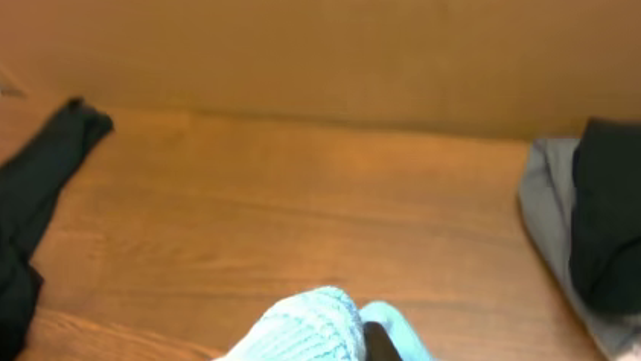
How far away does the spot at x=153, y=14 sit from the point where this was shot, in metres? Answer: Somewhere near 0.704 metres.
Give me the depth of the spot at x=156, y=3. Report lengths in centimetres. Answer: About 68.5 centimetres.
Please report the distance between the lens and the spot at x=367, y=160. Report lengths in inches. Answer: Its depth is about 29.0 inches.
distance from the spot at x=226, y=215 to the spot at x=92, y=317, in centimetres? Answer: 22.1 centimetres or so.
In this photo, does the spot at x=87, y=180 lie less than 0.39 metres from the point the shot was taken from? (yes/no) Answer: no
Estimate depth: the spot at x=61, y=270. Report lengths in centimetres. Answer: That's 73.8 centimetres.
